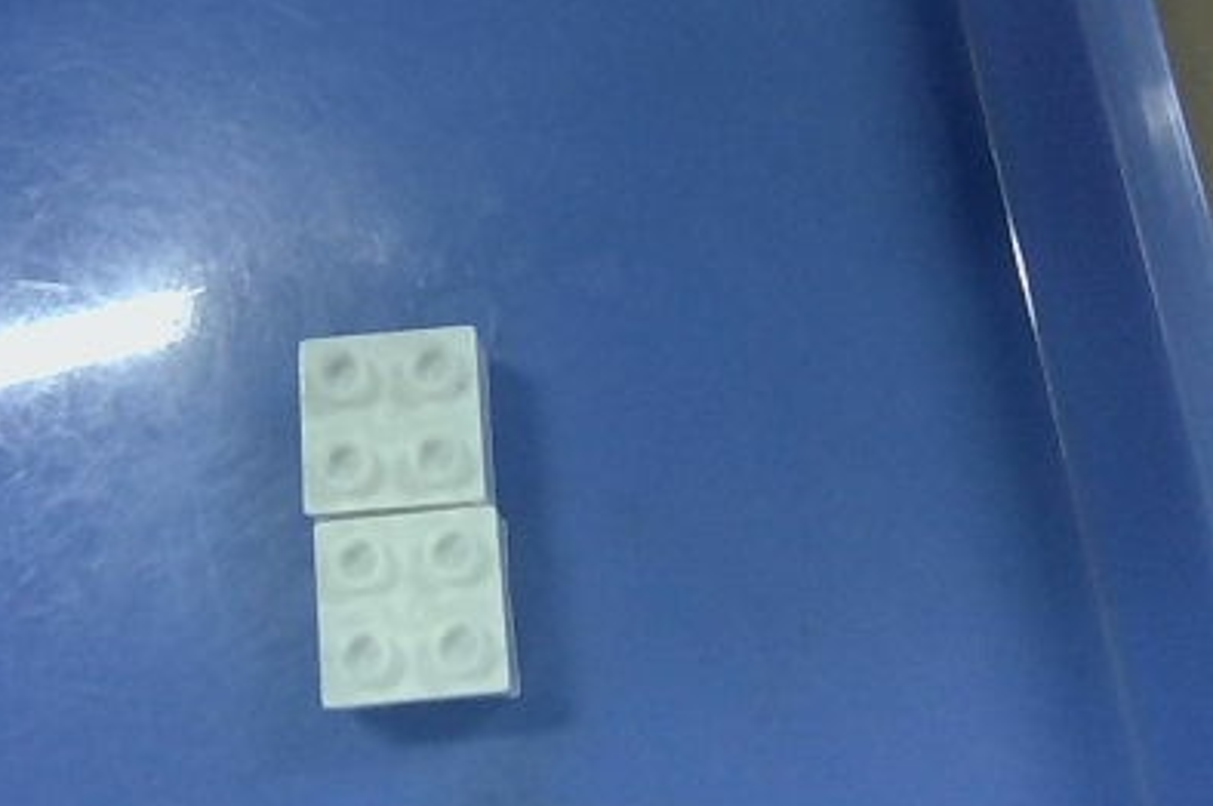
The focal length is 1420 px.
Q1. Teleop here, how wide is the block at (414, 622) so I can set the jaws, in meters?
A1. approximately 0.032 m

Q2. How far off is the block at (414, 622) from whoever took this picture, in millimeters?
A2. approximately 239 mm

